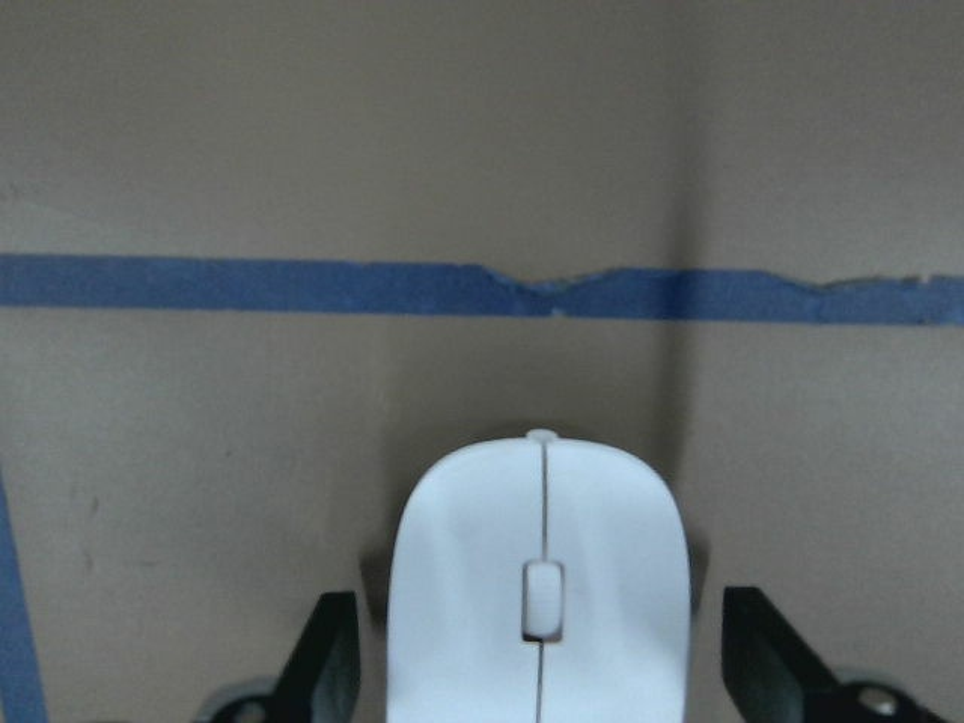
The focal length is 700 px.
What's the distance from the claw tips to the mouse, in centimetres? -> 3.8
